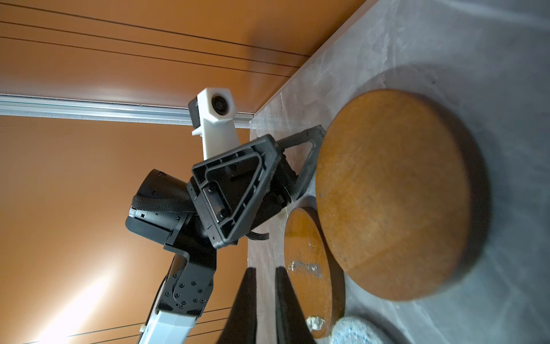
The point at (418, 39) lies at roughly 0.10 metres from the camera.
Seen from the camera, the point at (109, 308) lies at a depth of 0.58 metres.
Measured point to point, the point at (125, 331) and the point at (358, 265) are 0.81 metres apart.
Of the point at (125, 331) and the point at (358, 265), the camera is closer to the point at (358, 265).
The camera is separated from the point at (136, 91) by 0.43 metres.
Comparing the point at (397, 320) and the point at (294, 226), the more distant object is the point at (294, 226).
